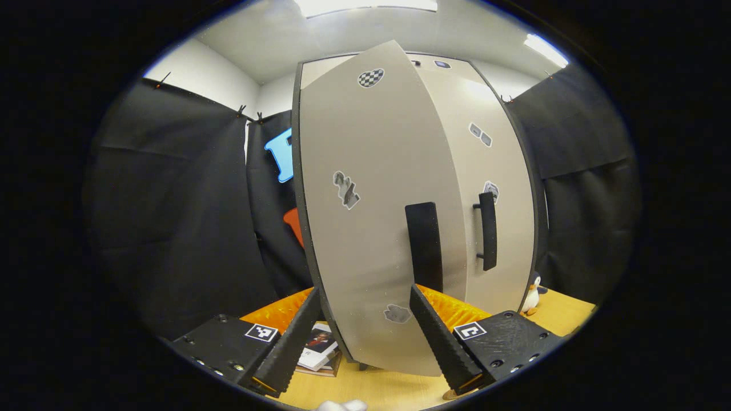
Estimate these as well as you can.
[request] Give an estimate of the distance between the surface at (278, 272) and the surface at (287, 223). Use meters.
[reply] 0.335 metres
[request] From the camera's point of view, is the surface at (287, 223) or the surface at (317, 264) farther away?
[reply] The surface at (287, 223)
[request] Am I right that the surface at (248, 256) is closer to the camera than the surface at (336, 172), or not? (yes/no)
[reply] No
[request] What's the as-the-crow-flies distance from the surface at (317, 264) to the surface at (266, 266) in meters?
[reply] 0.792 metres
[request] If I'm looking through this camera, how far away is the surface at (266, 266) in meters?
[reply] 0.883 metres
